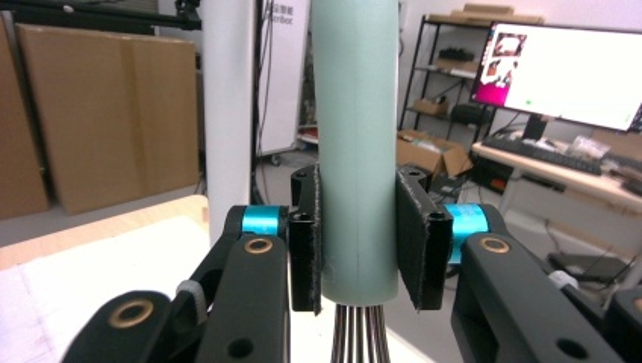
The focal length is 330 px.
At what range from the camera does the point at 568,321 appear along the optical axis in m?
0.050

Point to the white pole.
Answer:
(227,114)

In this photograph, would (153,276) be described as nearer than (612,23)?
Yes

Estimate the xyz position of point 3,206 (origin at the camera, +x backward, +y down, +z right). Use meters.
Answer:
(-1.598, 0.125, -1.549)

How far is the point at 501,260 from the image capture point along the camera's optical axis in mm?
64

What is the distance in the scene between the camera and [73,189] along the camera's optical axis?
170.4 cm

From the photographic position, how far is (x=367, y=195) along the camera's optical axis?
91mm

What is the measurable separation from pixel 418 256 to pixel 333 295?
3.1 centimetres

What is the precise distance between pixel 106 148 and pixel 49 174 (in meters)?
0.363

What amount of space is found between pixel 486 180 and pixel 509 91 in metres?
1.394

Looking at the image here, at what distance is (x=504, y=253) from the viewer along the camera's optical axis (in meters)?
0.066

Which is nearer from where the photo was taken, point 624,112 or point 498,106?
point 624,112

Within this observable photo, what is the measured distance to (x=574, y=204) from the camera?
5.023ft

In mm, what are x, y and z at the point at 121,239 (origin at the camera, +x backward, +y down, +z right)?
(-587, 106, -357)

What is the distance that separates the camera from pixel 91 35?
61.30 inches

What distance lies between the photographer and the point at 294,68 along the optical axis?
2486mm

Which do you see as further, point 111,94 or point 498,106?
point 111,94

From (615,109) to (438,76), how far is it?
1.966m
